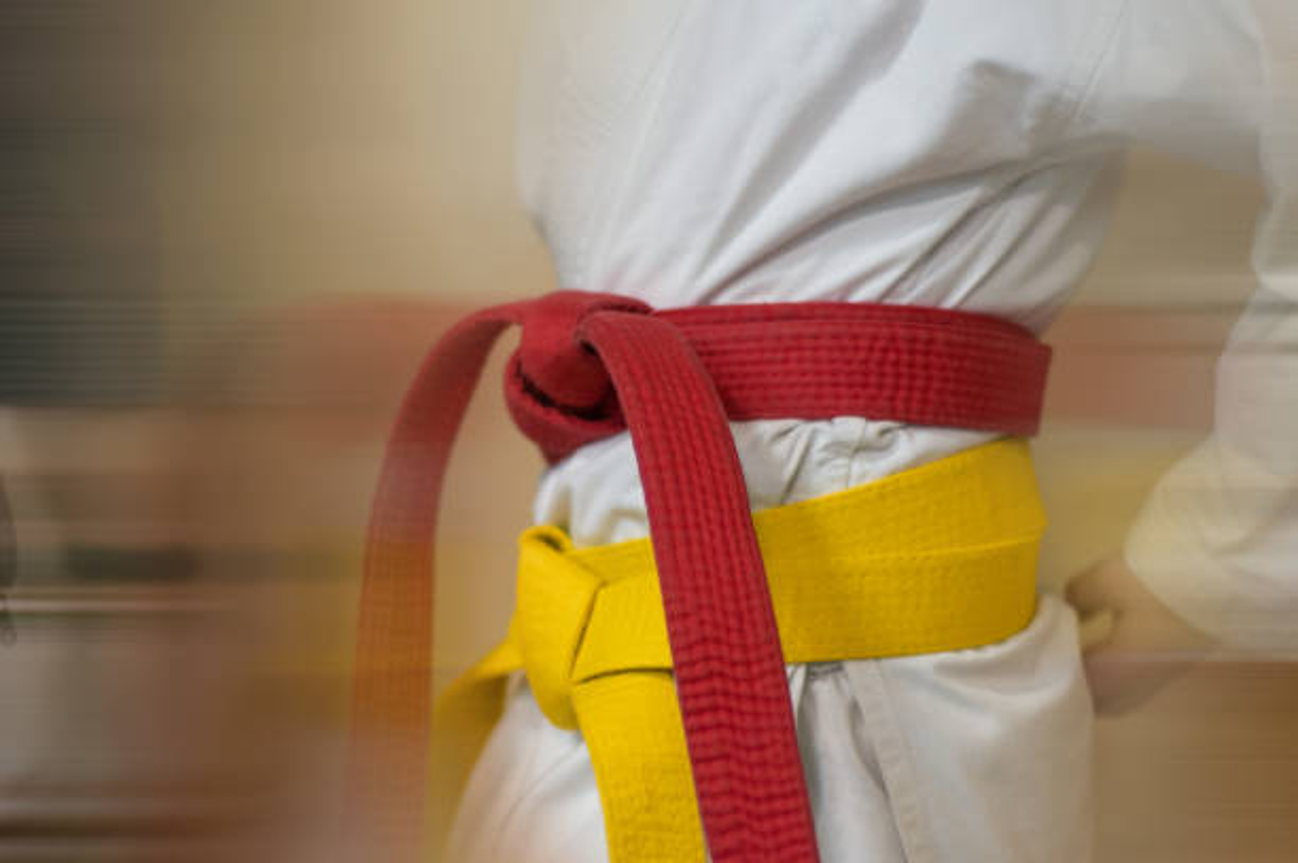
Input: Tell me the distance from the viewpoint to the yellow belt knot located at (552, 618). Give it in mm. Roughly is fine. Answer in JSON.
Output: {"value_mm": 406}
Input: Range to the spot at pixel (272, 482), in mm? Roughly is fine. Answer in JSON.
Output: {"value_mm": 419}
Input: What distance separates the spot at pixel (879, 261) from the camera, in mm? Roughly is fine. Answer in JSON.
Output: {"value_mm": 379}
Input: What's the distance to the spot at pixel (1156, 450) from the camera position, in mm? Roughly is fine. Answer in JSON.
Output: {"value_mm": 399}
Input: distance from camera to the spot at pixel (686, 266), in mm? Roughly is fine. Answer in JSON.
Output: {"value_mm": 401}
